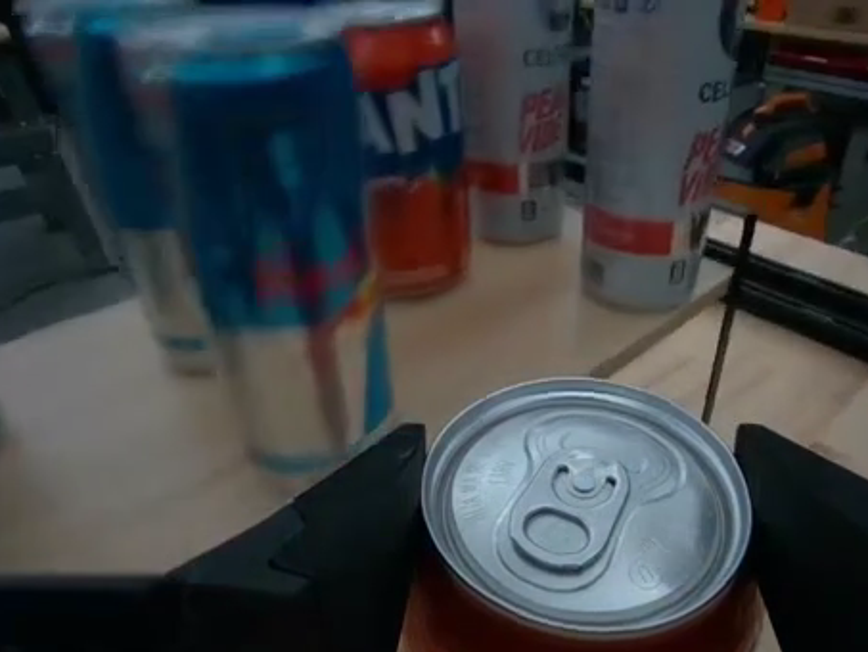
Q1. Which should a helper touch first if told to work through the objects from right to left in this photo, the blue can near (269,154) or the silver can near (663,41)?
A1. The silver can.

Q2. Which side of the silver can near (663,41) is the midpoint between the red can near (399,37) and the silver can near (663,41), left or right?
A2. Left.

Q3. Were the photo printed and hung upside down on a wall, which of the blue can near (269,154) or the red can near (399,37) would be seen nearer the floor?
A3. The red can.

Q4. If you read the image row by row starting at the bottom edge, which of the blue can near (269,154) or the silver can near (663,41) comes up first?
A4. The blue can.

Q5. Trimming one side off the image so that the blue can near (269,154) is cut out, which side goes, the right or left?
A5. Left.

